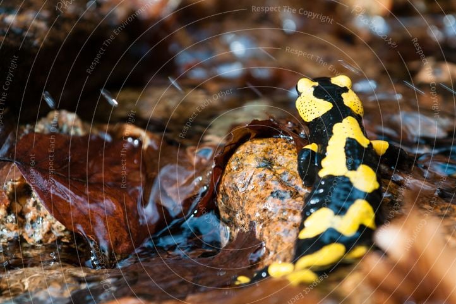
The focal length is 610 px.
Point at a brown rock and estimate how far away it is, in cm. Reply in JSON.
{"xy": [264, 194], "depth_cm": 24.6}
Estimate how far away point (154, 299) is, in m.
0.219
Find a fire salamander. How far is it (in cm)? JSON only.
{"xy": [333, 181], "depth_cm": 24.9}
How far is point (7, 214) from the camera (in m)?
0.259
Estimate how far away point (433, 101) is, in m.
0.362
